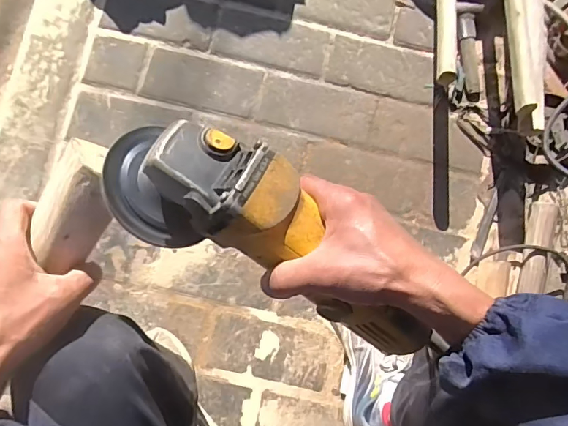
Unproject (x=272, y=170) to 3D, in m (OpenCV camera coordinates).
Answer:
(-0.007, -0.027, 0.323)

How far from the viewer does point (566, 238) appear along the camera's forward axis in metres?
0.889

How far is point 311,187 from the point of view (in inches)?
13.85

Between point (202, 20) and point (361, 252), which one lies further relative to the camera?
point (202, 20)

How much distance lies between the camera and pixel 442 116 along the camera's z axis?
3.233 ft

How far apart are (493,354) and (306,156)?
2.379 feet

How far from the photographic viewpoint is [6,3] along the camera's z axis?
1351 millimetres

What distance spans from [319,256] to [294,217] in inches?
1.37

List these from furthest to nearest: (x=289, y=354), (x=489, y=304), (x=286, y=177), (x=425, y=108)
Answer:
(x=425, y=108)
(x=289, y=354)
(x=286, y=177)
(x=489, y=304)

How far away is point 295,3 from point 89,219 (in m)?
0.858

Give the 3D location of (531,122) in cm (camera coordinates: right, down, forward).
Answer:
(43.6, -15.5, 78.7)

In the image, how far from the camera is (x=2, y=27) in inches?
52.35

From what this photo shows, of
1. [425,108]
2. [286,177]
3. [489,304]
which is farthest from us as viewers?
[425,108]

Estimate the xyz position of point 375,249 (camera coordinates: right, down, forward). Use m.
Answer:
(0.064, 0.026, 0.308)

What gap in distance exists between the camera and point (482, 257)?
0.865 m

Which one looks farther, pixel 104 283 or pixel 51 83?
pixel 51 83

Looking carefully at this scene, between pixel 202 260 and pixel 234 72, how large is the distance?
1.311 ft

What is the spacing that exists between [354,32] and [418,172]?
1.145ft

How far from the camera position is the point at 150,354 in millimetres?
409

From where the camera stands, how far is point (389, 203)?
0.914 meters

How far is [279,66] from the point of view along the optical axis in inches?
40.55

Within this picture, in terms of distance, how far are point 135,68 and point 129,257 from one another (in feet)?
1.309

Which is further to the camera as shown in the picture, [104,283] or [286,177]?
[104,283]
